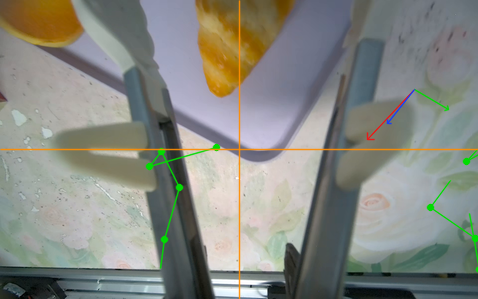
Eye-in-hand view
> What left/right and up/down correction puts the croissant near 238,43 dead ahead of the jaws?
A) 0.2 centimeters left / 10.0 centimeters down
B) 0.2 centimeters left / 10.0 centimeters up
B) 0.2 centimeters left / 10.0 centimeters up
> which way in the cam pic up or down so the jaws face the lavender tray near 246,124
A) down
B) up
B) up
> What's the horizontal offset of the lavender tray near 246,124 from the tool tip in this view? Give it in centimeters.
0.5 centimeters right
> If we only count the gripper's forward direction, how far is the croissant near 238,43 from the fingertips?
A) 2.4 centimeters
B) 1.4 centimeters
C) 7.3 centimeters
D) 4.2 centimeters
C) 7.3 centimeters
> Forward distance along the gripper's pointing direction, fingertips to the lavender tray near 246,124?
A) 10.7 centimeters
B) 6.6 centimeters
A) 10.7 centimeters
